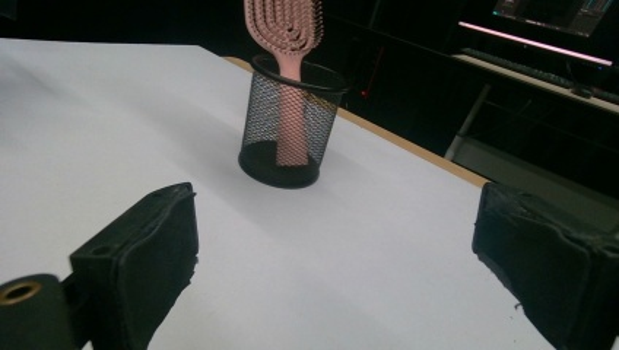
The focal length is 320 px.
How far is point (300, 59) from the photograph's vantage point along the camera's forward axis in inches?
11.84

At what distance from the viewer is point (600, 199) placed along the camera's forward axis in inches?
53.70

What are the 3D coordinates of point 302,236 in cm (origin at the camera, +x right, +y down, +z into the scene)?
(-0.5, 4.8, 24.5)

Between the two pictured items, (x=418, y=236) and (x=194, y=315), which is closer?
(x=194, y=315)

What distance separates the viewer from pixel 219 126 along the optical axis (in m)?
0.368

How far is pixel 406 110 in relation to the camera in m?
1.768

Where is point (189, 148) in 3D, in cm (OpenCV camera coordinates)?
(-11.8, -2.6, 31.3)

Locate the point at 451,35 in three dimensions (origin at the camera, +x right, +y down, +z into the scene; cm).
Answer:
(63.3, -61.7, 139.6)

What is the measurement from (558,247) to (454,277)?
20.6cm

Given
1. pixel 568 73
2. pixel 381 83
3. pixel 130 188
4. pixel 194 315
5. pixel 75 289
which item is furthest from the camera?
pixel 381 83

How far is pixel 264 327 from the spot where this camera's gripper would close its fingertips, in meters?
0.105

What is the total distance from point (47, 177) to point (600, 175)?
1.895 m

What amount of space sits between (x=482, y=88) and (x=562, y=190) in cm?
58.9

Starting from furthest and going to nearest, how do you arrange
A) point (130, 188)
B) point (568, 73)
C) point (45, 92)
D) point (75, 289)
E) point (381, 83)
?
1. point (381, 83)
2. point (568, 73)
3. point (45, 92)
4. point (130, 188)
5. point (75, 289)

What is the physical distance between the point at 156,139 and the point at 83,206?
11.1cm

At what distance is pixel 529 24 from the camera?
4.281ft

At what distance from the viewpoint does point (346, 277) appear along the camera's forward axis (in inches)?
8.69

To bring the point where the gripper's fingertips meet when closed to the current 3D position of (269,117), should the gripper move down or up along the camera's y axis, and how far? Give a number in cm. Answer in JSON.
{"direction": "up", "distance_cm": 5.4}

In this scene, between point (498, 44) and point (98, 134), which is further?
point (498, 44)

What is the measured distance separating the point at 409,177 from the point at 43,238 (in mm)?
341

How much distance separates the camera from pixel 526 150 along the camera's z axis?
1.554 m

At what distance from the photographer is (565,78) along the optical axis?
4.264 ft

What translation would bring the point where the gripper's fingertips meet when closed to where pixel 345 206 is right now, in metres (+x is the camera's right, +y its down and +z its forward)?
(0.025, 0.023, 0.182)

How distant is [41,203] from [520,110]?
179.4 cm

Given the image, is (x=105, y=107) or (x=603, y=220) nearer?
(x=105, y=107)

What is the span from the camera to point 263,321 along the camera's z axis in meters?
0.178

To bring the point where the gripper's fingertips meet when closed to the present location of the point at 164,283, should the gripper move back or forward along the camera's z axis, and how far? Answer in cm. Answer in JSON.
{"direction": "back", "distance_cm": 3.9}
